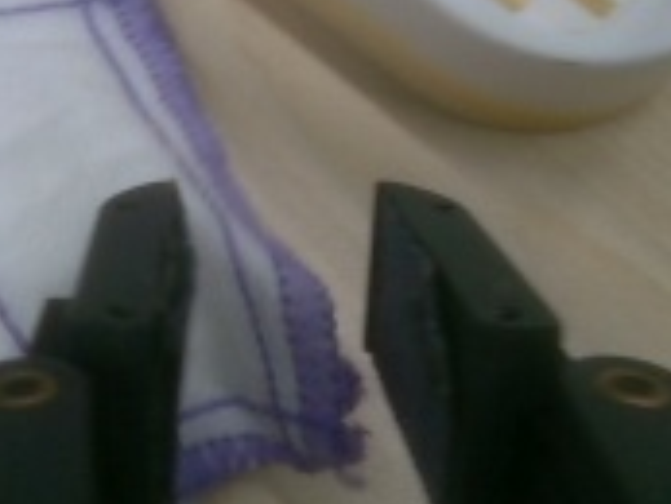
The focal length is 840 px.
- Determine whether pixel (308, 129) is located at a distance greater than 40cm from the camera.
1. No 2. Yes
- 1
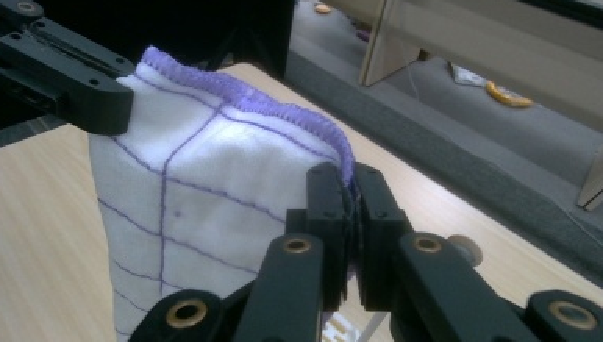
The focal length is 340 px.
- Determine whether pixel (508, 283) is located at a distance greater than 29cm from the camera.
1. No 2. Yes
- 2
